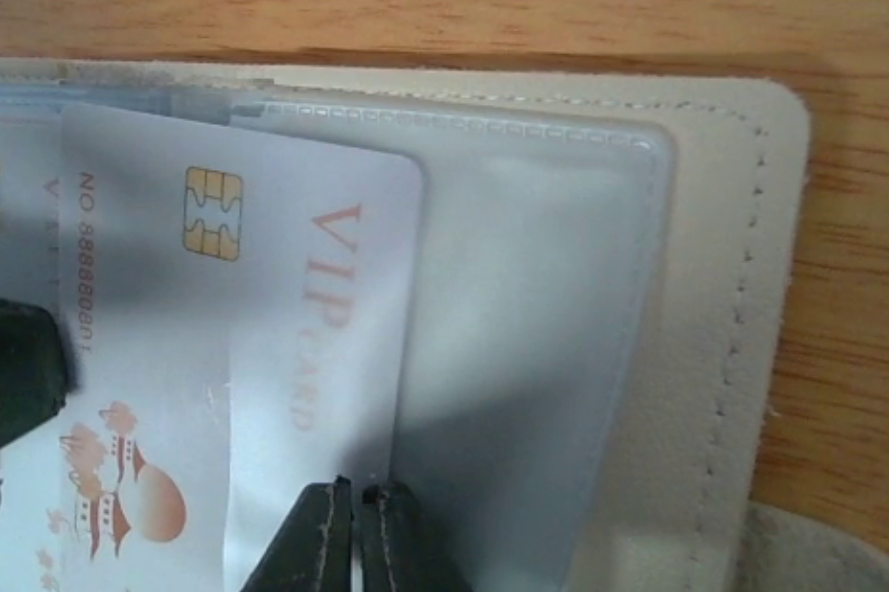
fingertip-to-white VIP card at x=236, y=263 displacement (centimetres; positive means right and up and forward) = (-2, +3, +1)
